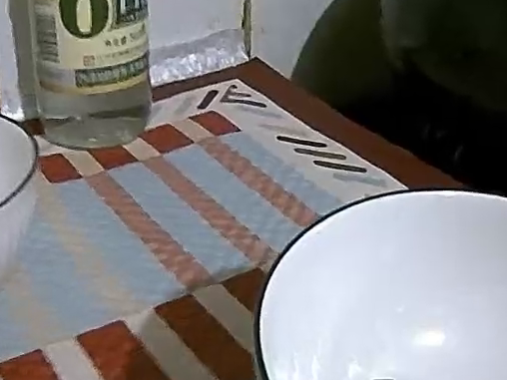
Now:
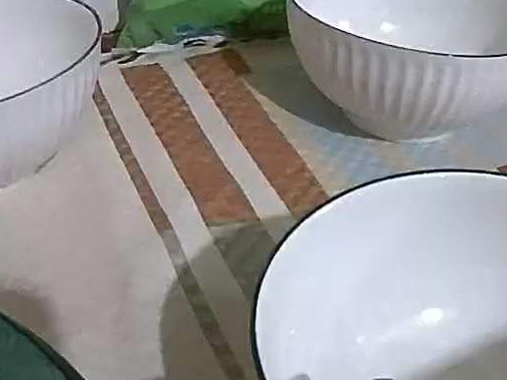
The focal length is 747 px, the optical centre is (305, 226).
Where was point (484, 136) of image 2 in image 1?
[2, 317]
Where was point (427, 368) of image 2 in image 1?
out of view
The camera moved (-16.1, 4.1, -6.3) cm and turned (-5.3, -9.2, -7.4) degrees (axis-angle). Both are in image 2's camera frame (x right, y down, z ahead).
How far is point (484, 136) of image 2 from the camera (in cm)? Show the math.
In image 1: (2, 317)
Lens distortion: too large to triangulate
Depth by eye ≈ 35.2 cm
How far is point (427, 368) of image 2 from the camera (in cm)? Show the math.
In image 1: out of view, so can't triangulate
Depth by eye ≈ 21.6 cm
